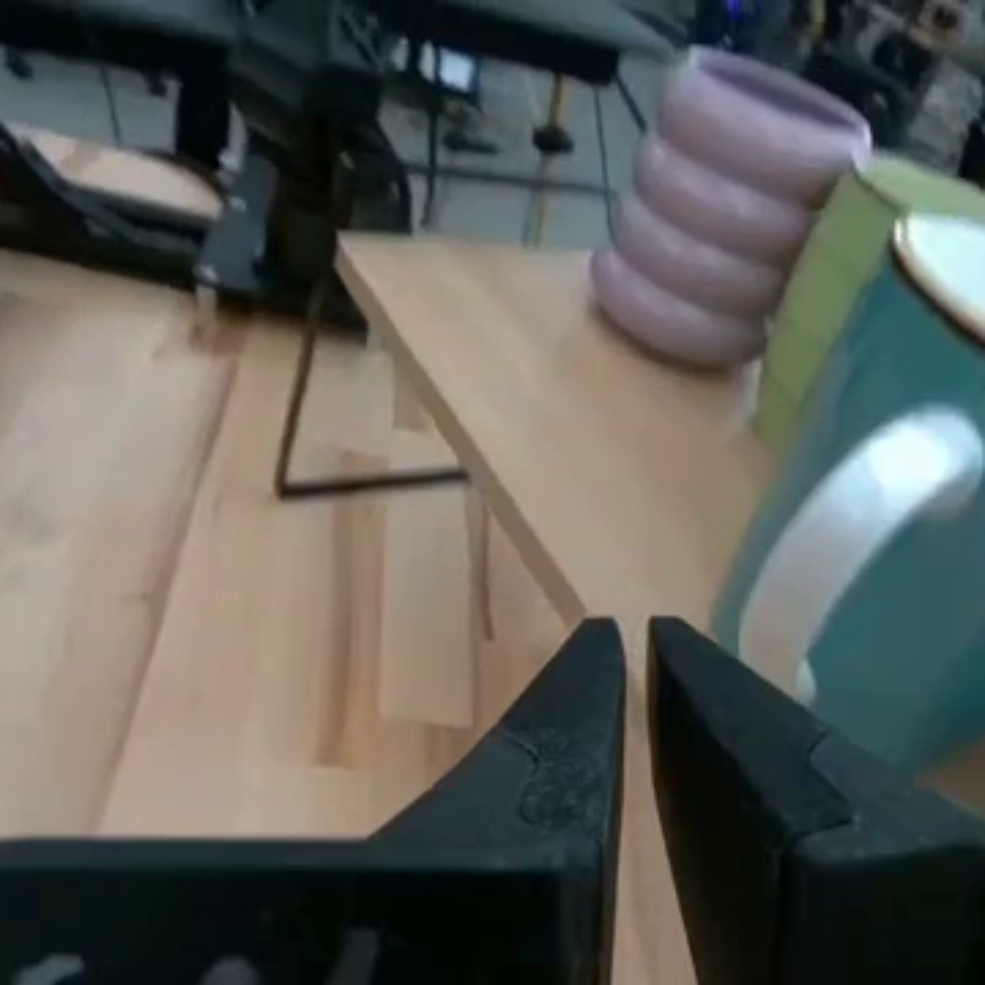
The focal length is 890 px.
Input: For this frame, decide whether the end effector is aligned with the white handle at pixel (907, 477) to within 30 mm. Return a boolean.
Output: False
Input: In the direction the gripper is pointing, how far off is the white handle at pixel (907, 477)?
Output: About 5.4 cm.
